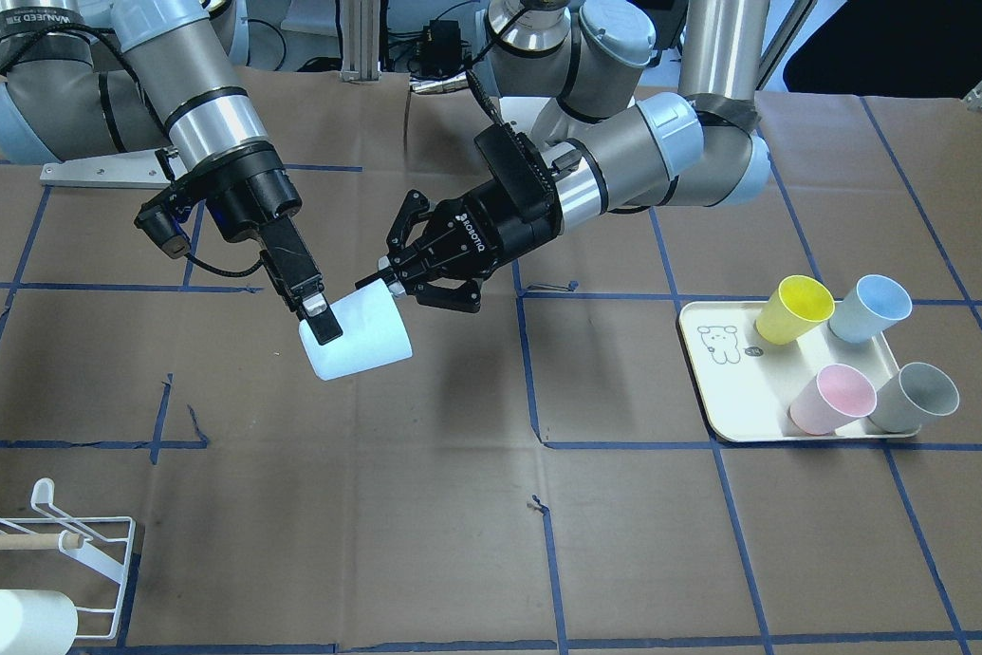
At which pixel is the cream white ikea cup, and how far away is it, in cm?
(23, 629), 58.9 cm
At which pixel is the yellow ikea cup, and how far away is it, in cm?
(798, 304), 94.4 cm
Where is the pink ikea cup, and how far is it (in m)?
(839, 395), 0.877 m
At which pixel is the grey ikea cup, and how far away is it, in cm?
(918, 393), 88.0 cm
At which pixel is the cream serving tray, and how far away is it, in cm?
(750, 383), 92.3 cm
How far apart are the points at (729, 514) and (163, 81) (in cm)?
79.4
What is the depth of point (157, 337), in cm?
91.7
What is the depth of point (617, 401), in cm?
90.3
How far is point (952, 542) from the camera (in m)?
0.83
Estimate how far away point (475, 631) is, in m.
0.75
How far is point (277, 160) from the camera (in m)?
0.56
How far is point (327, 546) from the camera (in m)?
0.79
